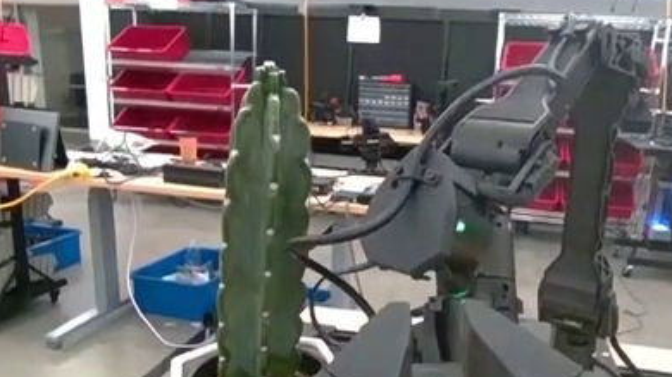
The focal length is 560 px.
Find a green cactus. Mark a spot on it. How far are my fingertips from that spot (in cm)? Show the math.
Where the fingertips would meet: pixel (438, 331), depth ≈ 11.0 cm
Green cactus: pixel (266, 214), depth ≈ 38.0 cm
Forward = object depth - fingertip depth = 38.0 - 11.0 = 27.0 cm
Right of the fingertips ≈ -9.2 cm
Down from the fingertips ≈ -3.3 cm
Distance = sqrt(forward^2 + right^2 + down^2) = sqrt(27.0^2 + (-9.2)^2 + (-3.3)^2) = 28.7 cm
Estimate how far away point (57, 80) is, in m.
5.069
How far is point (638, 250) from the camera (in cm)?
393.6
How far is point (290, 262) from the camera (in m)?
0.404
